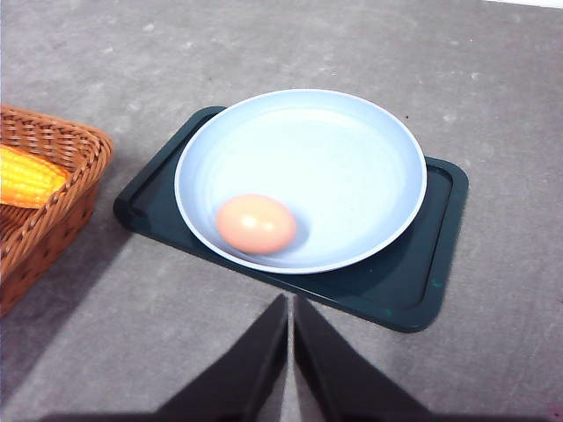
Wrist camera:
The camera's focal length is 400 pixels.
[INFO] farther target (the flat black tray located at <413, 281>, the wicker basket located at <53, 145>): The wicker basket
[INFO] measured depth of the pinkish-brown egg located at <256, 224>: 27.1 cm
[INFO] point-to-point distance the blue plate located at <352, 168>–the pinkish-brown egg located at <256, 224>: 11.7 cm
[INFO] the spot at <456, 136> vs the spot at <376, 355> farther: The spot at <456, 136>
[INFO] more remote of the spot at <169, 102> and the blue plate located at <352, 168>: The spot at <169, 102>
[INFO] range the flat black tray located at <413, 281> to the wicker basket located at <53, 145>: 30.1 cm
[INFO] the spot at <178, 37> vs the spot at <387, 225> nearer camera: The spot at <387, 225>
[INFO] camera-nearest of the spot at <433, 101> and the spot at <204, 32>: The spot at <433, 101>
